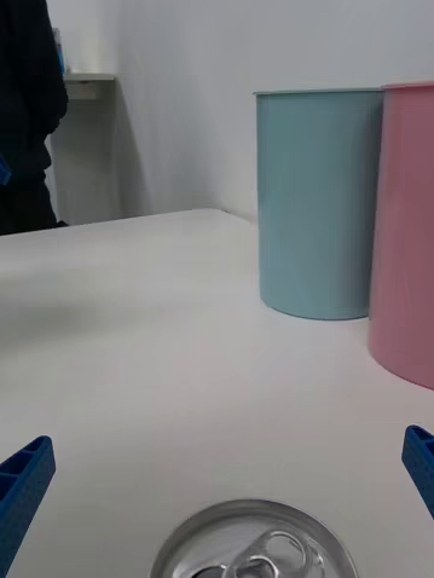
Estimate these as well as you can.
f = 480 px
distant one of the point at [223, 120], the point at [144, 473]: the point at [223, 120]
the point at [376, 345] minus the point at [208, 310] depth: -12.3 centimetres
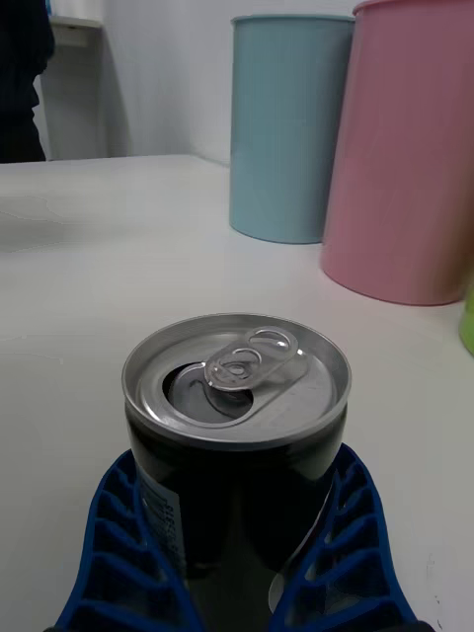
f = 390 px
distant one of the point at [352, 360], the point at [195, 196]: the point at [195, 196]
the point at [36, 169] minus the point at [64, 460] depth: 55.9 centimetres
